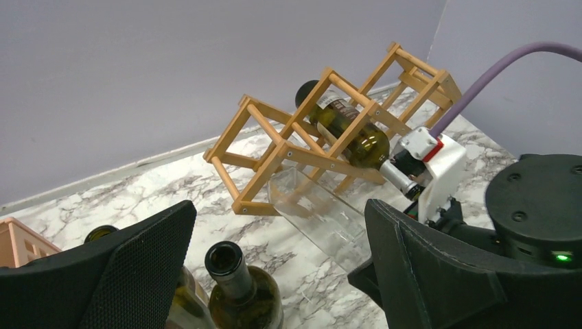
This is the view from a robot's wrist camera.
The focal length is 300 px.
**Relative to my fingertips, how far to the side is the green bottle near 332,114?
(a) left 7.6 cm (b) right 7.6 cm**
b

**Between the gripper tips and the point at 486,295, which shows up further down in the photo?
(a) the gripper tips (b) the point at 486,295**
b

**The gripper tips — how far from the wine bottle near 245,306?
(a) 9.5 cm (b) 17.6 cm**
b

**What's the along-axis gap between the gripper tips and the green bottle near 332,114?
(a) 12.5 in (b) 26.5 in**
a

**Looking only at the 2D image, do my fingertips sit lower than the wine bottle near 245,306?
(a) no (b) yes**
a

